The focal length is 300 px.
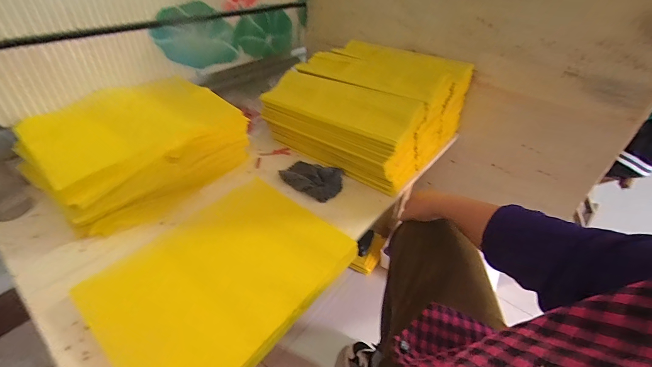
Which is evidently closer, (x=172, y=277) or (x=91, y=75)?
(x=172, y=277)

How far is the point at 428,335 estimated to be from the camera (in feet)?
1.327

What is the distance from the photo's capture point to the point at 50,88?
0.634 meters

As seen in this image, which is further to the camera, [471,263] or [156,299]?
[471,263]

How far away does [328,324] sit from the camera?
860 mm

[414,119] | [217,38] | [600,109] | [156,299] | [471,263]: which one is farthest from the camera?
[217,38]

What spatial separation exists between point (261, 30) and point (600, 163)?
1048 mm

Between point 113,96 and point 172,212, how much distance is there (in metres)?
0.312

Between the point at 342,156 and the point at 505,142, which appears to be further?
the point at 505,142

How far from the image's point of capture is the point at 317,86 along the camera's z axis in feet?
2.392

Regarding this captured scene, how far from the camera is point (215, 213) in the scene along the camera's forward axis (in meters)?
0.573

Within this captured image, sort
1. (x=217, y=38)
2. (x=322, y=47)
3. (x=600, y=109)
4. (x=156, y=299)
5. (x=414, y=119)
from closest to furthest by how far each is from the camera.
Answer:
(x=156, y=299) → (x=414, y=119) → (x=600, y=109) → (x=217, y=38) → (x=322, y=47)

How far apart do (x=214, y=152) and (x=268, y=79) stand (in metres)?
0.608

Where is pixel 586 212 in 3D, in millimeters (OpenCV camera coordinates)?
(1125, 126, 1316)

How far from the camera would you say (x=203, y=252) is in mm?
509

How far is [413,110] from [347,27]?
2.091ft

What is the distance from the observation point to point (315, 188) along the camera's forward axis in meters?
0.668

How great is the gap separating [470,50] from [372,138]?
55.3 cm

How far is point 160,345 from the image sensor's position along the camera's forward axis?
40.2cm

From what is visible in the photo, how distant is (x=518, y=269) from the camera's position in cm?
40.3

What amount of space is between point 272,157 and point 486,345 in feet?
2.103

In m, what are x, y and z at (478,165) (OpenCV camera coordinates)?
(0.481, -0.055, 0.962)

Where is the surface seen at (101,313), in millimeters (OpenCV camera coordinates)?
(-311, 180, 422)
